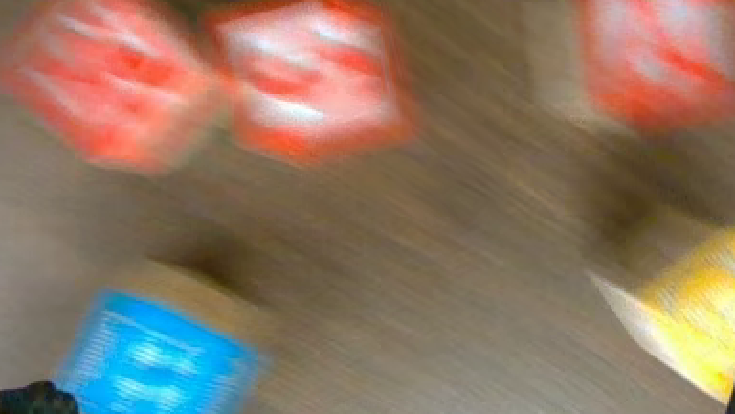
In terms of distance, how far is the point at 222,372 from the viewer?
14.5 cm

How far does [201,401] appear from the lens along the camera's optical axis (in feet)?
0.477

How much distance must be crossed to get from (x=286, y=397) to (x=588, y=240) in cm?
9.8

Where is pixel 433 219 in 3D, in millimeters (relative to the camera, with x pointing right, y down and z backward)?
(19, 3, -174)

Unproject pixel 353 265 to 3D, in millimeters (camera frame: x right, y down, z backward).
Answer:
(-4, 16, -175)

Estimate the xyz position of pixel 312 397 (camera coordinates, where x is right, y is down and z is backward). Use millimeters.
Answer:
(-16, 54, -179)

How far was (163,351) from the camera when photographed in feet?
0.471

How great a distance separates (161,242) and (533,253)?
0.104 m

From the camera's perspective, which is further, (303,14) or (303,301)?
(303,301)

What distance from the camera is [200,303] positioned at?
15.3 cm

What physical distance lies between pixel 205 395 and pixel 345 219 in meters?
0.058

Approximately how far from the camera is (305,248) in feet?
0.569

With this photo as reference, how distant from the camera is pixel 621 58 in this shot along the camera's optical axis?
141 mm

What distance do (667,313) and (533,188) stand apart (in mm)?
48

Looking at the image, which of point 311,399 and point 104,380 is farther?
point 311,399

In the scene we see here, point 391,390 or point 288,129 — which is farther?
point 391,390

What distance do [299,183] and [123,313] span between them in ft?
0.182

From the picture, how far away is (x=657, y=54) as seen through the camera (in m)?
0.141

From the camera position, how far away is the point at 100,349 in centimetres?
14.7

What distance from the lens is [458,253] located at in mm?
176

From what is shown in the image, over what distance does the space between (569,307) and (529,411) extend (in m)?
0.033
